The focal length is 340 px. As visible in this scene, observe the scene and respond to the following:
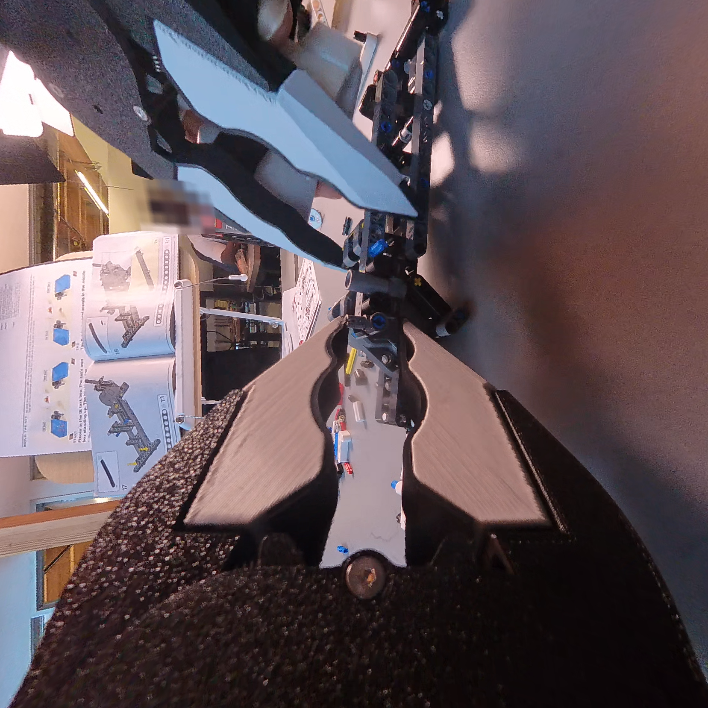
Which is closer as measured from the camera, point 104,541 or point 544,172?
point 104,541

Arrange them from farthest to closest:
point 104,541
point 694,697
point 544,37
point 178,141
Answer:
1. point 178,141
2. point 544,37
3. point 104,541
4. point 694,697

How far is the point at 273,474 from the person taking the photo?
2.88 inches

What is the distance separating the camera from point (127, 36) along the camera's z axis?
0.121 m

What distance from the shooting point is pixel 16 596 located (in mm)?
3093

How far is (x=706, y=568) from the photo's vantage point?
75 millimetres

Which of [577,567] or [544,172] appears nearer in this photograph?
[577,567]

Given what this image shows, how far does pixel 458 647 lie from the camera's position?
43 millimetres

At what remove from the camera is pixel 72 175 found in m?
4.562

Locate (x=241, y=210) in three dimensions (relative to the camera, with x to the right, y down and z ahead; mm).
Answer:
(-55, -72, 181)

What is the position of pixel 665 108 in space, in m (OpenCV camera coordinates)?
(0.079, -0.062, 0.083)

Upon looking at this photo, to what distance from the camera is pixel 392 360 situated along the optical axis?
149 mm

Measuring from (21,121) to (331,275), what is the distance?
623 millimetres

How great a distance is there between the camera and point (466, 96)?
15.6cm

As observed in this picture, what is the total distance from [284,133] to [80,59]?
77 mm

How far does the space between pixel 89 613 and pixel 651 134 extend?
0.155m

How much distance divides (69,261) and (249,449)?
64.1cm

